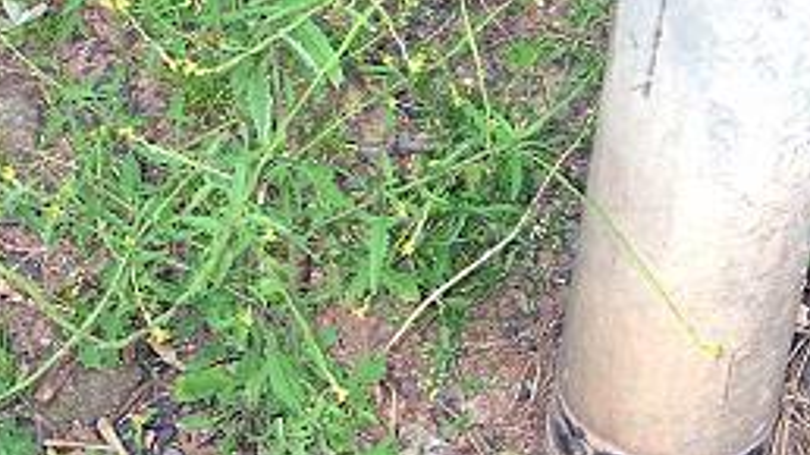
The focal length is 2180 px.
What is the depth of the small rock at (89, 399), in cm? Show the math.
Edges: (36, 403), (133, 394)
Physical size ≈ 12.8 cm
Size in the image = √((133 - 36)² + (403 - 394)²) = 97 px
Depth = focal length × physical size / size in the image = 2180 × 12.8 / 97 = 287.7 cm
